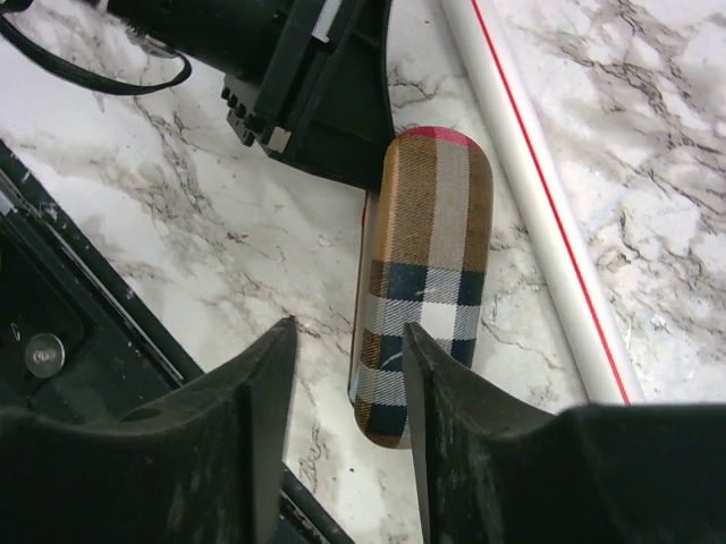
pixel x=261, y=110 distance to camera = 0.17 m
pixel x=441, y=62 distance to camera = 0.27 m
pixel x=30, y=315 distance to camera = 0.30 m
